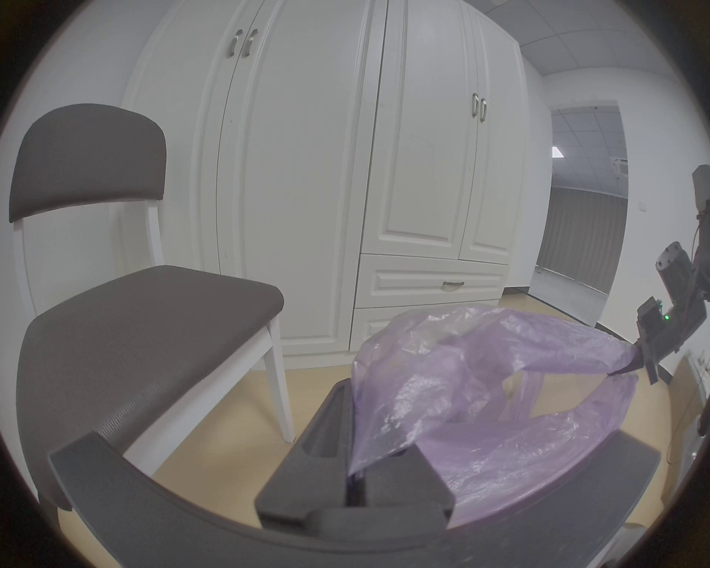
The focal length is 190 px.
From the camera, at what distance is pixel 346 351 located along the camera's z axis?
69.4cm

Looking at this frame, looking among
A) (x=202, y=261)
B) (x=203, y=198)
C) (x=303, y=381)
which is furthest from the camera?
(x=303, y=381)

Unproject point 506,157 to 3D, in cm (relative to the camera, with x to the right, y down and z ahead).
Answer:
(64.0, -53.4, 57.4)

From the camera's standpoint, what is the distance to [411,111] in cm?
43.7

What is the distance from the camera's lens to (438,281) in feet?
2.24

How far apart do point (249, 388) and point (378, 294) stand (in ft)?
1.80

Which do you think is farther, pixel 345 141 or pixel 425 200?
pixel 425 200

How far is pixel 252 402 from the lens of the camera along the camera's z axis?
1.646ft

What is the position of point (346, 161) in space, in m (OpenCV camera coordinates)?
(-0.021, -0.329, 0.454)

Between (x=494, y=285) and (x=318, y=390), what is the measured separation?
90.0cm

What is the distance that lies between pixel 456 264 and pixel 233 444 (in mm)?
926

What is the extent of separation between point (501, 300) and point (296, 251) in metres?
1.95

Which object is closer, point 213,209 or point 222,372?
point 222,372

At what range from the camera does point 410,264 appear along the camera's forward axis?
62.2cm

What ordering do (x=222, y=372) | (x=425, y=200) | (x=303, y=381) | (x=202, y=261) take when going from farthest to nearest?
(x=303, y=381) > (x=425, y=200) > (x=202, y=261) > (x=222, y=372)

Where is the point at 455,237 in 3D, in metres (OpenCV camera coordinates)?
(0.369, -0.173, 0.639)

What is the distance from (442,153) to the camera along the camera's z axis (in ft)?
1.67

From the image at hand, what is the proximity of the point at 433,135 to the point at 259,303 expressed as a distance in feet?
2.19

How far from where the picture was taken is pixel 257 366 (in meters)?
0.63

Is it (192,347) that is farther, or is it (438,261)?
(438,261)

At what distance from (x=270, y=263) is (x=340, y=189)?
277 millimetres

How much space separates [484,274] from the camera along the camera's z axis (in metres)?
0.75

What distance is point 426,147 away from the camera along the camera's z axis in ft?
1.61
